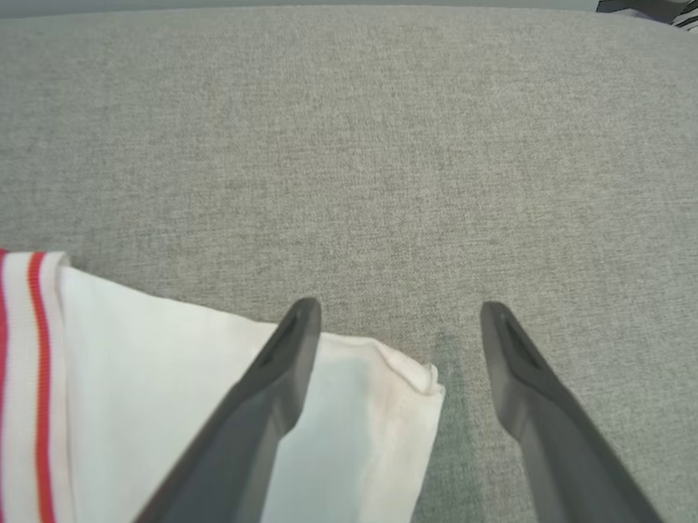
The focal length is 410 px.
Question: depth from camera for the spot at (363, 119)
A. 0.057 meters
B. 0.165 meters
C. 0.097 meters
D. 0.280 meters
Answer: B.

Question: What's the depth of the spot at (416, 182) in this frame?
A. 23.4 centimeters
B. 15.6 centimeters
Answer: B.

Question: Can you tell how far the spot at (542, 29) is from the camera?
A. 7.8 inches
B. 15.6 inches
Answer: A.

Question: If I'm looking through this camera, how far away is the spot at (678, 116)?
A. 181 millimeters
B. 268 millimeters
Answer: A.

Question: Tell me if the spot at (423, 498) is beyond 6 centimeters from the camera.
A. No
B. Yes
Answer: B.

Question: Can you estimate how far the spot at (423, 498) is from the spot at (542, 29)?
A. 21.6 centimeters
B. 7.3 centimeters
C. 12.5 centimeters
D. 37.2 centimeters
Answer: A.

